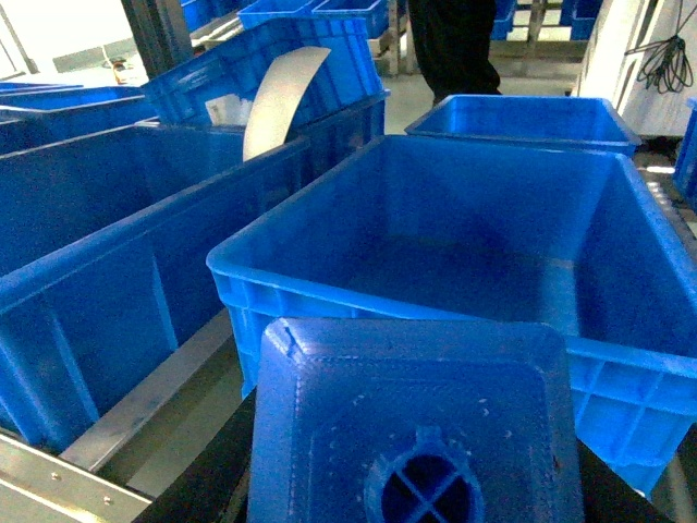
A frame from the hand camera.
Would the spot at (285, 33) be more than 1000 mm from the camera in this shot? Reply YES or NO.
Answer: NO
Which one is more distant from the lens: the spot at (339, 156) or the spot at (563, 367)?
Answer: spot at (339, 156)
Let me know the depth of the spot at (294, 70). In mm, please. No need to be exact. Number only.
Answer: 620
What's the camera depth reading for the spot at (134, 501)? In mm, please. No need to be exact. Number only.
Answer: 318
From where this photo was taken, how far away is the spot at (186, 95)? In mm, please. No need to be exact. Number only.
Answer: 764
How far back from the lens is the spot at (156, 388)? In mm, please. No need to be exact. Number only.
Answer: 408
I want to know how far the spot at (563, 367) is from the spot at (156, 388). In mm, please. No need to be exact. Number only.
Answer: 417
